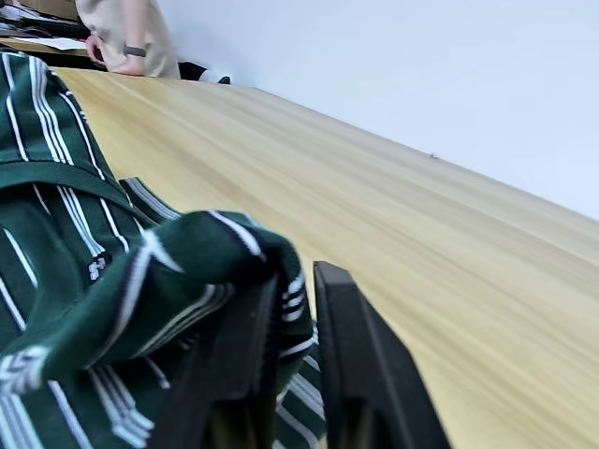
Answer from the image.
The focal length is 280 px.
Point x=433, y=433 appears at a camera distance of 4.7 cm.
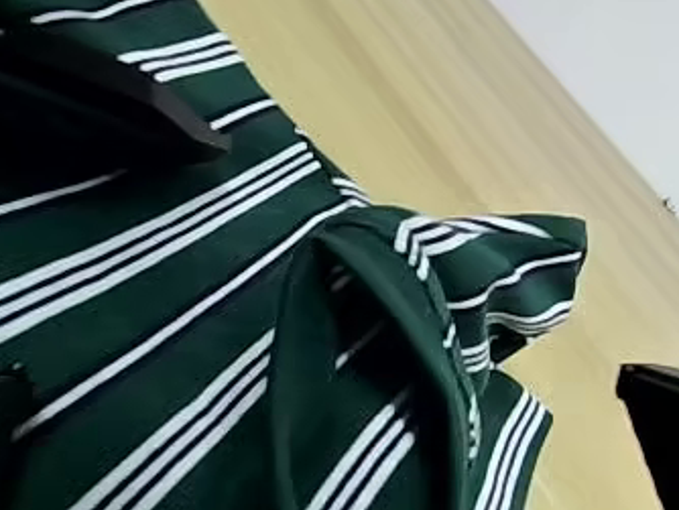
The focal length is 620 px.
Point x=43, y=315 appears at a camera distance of 11.6 cm.
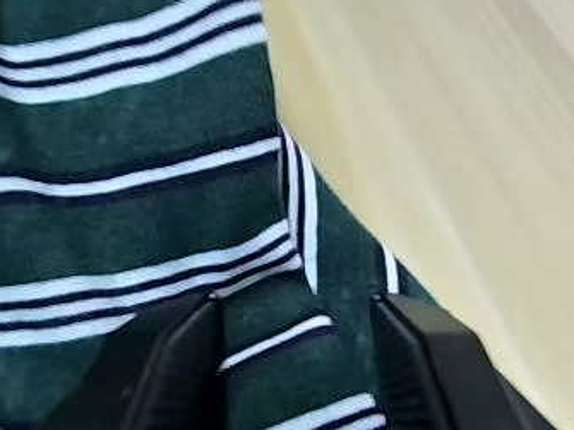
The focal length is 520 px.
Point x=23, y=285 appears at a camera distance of 9.2 cm.
